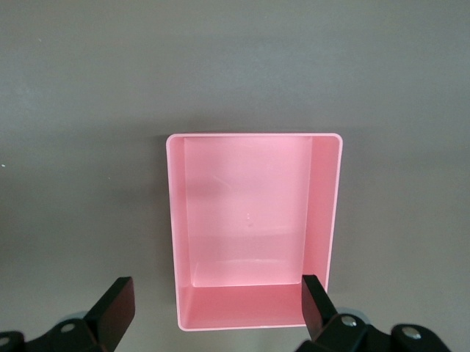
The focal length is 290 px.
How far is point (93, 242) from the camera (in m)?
0.515
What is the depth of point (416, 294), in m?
0.582
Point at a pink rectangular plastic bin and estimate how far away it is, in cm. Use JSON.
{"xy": [253, 194], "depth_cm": 50.6}
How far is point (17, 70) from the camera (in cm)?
43.2
